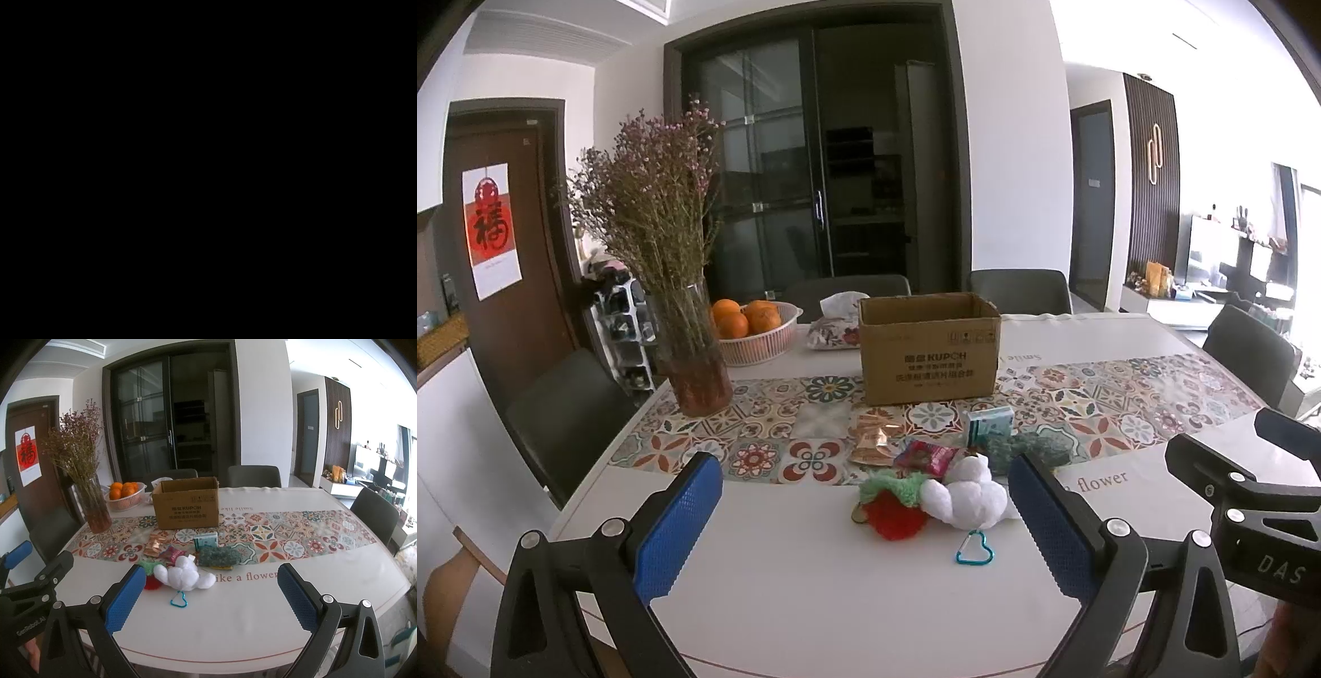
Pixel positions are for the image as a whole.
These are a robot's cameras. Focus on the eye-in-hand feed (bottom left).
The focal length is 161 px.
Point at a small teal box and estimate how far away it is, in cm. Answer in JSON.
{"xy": [205, 540], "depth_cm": 48.1}
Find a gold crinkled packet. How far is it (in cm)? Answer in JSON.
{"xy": [155, 544], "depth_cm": 49.4}
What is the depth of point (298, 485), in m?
3.01
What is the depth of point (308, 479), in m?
3.03
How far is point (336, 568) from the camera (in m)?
0.38
